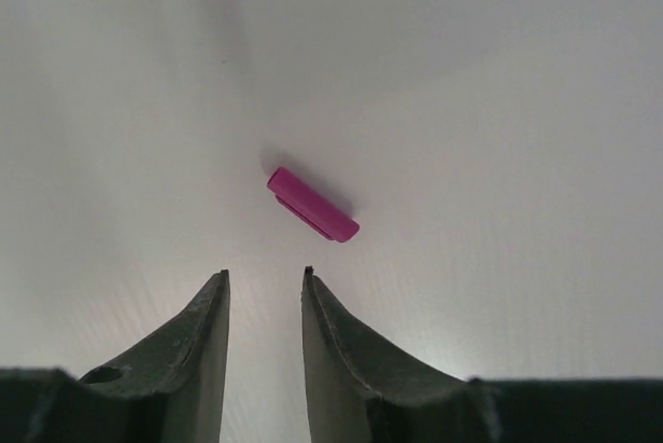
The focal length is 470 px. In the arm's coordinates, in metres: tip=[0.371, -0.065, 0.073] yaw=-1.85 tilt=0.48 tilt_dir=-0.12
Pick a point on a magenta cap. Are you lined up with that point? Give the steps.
Magenta cap: pixel (312, 208)
Where the gripper would land: (277, 212)
Offset right in the image ≈ 0.015 m
Offset up in the image ≈ 0.006 m
Image right, in the arm's axes = (cos(yaw), sin(yaw)) = (cos(-1.85), sin(-1.85)) = (-0.276, -0.961)
Image up, in the arm's axes = (-sin(yaw), cos(yaw)) = (0.961, -0.276)
Move = offset right * image right + offset up * image up = 0.015 * (-0.276, -0.961) + 0.006 * (0.961, -0.276) = (0.002, -0.016) m
Goal = tip + move = (0.371, -0.065) + (0.002, -0.016) = (0.373, -0.081) m
Distance to move = sqrt(0.002^2 + (-0.016)^2) = 0.016 m
Lined up (within 0.02 m)? 0.016 < 0.02, so yes
